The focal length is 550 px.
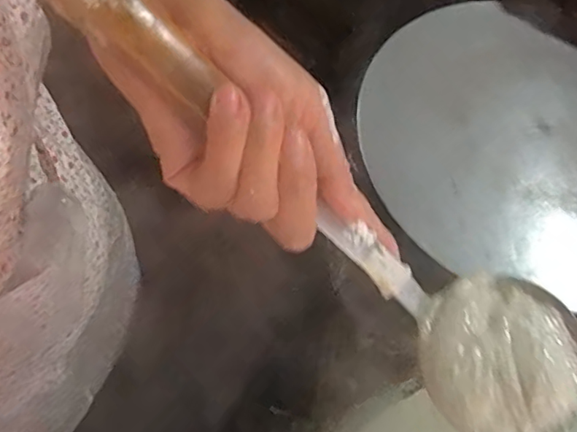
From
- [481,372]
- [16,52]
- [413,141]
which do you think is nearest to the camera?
[16,52]

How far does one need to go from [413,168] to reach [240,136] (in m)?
0.355

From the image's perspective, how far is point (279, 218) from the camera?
252 mm

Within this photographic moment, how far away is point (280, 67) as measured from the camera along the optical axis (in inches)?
9.64

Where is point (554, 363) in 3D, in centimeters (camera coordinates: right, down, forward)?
(14.8, 8.2, 30.6)

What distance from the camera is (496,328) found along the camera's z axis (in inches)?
12.50

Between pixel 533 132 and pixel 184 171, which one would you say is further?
pixel 533 132

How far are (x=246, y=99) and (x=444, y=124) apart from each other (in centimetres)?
39.6

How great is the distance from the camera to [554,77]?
1.990ft

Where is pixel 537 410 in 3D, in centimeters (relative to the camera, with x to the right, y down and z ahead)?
(13.4, 10.4, 29.7)

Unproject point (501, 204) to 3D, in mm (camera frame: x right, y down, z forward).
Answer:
(212, -12, 541)

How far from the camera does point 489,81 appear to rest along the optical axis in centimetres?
59.4

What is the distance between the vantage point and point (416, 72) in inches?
23.17

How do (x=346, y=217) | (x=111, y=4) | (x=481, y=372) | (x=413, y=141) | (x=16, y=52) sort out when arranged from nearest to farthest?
(x=111, y=4) < (x=16, y=52) < (x=346, y=217) < (x=481, y=372) < (x=413, y=141)

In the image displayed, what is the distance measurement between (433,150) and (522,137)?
0.098m

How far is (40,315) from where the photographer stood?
42.7 centimetres

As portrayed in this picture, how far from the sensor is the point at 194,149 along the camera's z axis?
238 millimetres

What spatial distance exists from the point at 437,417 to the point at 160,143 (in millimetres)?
337

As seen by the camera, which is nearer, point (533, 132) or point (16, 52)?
point (16, 52)

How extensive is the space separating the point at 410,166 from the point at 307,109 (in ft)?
1.061

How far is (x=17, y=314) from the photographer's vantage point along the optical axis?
40.0 centimetres
